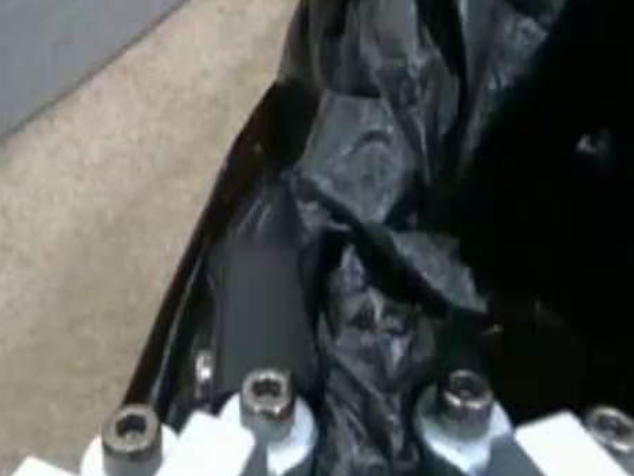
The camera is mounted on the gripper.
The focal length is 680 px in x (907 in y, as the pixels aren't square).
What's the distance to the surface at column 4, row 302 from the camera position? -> 50.4 cm
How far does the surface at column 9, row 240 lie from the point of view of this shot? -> 53.0 cm
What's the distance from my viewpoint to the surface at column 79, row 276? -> 53.0 cm
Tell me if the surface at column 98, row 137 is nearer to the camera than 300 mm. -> nope
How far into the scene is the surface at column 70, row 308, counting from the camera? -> 51.5 cm
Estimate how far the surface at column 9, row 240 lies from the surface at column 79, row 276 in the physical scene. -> 6.3 cm
